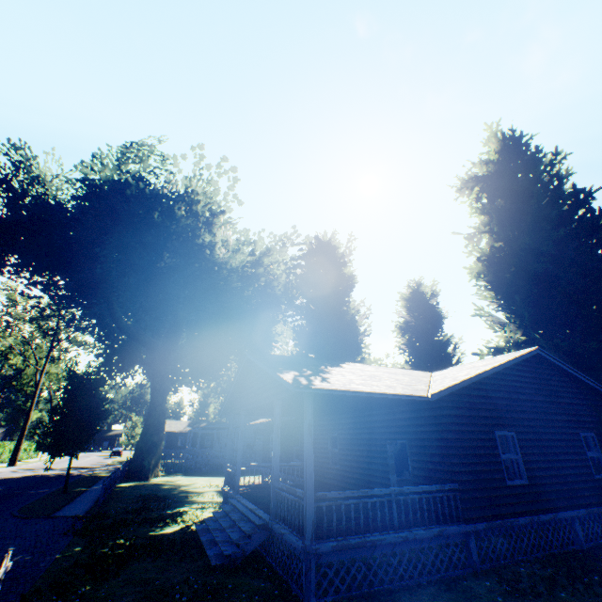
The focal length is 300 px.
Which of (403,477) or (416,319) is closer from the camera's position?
(403,477)

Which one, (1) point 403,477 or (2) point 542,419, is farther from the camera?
(1) point 403,477

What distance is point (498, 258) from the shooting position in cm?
1892

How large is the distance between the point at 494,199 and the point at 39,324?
50.6 meters

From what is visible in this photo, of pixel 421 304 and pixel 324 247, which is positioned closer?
pixel 324 247

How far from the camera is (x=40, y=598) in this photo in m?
6.68

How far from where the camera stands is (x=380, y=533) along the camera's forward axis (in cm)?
758

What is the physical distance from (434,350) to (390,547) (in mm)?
20681

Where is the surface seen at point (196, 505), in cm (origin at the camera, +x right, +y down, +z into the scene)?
(-561, 1094, 1609)

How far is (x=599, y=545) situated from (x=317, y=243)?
24.3 m

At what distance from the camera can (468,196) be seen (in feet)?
81.2

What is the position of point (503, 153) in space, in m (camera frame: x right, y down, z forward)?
(15.79, -11.47, 23.45)

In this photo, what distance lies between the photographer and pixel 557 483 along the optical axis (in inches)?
418

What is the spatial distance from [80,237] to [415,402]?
25.8m

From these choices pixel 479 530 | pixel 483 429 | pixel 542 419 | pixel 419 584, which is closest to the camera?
pixel 419 584

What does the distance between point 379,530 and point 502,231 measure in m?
20.2

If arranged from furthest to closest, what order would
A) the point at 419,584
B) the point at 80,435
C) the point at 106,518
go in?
the point at 80,435 → the point at 106,518 → the point at 419,584

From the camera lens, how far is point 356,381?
9.61 meters

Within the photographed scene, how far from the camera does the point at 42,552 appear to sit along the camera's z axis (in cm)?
934

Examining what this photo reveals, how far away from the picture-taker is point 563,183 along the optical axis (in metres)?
20.6

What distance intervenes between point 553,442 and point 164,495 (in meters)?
20.9

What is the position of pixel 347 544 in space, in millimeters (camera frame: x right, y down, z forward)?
(1088, 5683, 7035)

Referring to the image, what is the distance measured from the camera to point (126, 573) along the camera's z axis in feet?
26.2
